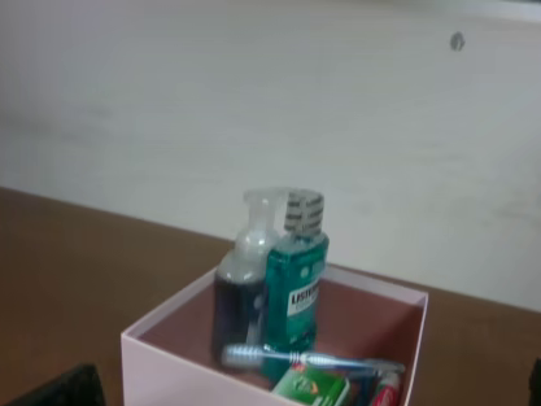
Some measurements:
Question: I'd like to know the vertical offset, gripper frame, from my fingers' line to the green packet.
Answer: down: 7.7 in

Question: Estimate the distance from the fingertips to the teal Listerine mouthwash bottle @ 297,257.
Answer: 10.2 in

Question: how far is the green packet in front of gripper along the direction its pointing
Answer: 7.8 in

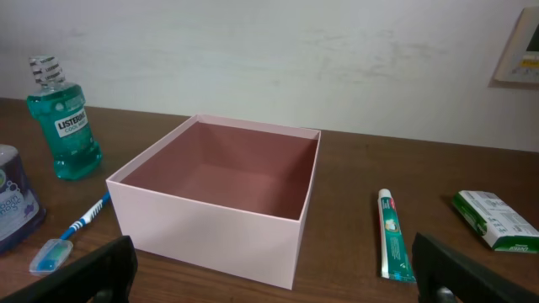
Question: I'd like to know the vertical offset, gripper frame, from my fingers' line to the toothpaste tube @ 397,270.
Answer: down: 6.3 in

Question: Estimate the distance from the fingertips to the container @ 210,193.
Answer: 12.6 in

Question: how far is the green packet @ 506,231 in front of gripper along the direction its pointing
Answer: 7.0 in

